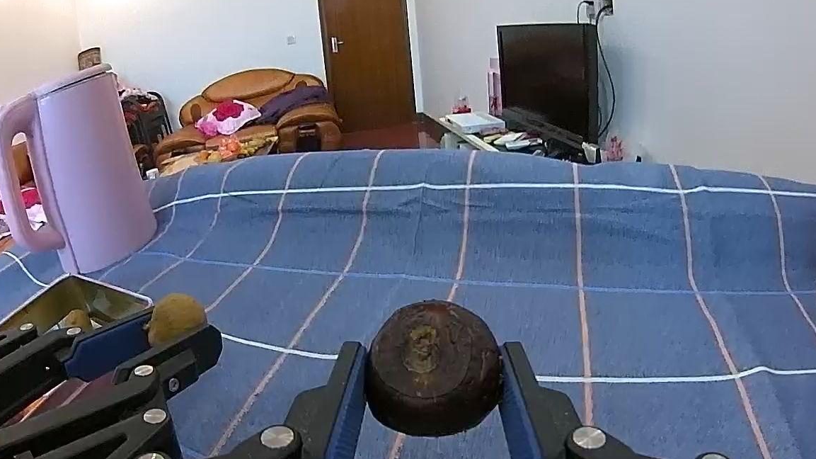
**Question:** To end up at the pink kettle located at (87, 177), should the dark round fruit located at (432, 381) be nudged left or right?
**Answer:** left

**Question:** If the dark round fruit located at (432, 381) were slid to the pink kettle located at (87, 177), which way would it move in the image, down or up?
**Answer:** up

**Question:** Depth from the camera, the dark round fruit located at (432, 381) as reference: is the pink kettle located at (87, 177) closer or farther?
**Answer:** farther

**Question:** Does the dark round fruit located at (432, 381) measure narrower than 2 inches?
**Answer:** yes

